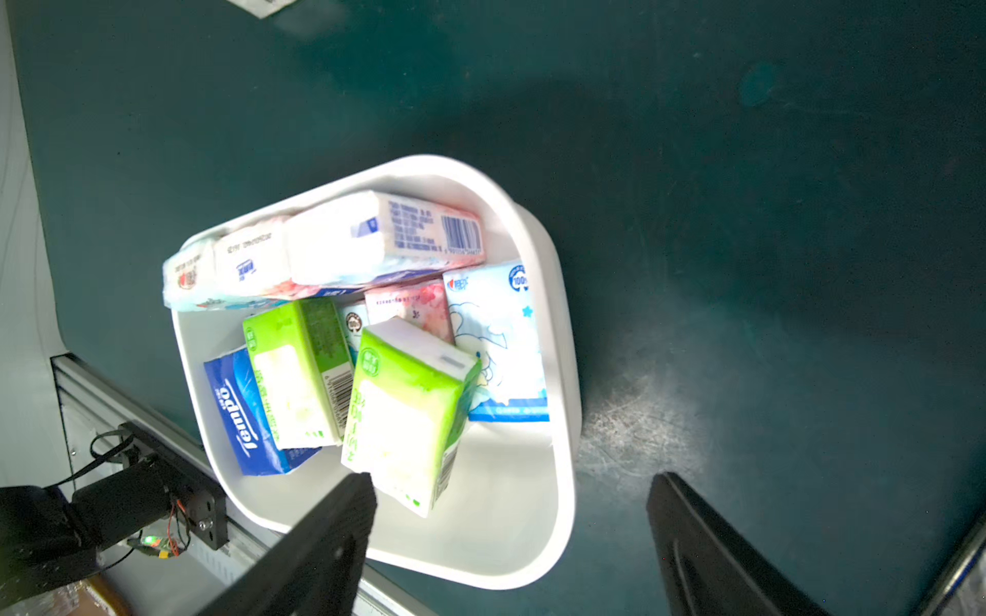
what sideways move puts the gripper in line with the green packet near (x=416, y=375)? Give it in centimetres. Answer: Left by 4.1 cm
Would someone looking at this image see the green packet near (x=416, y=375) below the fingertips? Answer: No
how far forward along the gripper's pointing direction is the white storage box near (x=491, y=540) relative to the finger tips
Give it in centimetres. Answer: About 3.4 cm
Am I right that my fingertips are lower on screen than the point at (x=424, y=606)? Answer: No
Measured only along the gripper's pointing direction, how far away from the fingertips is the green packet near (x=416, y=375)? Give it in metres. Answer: About 0.061 m
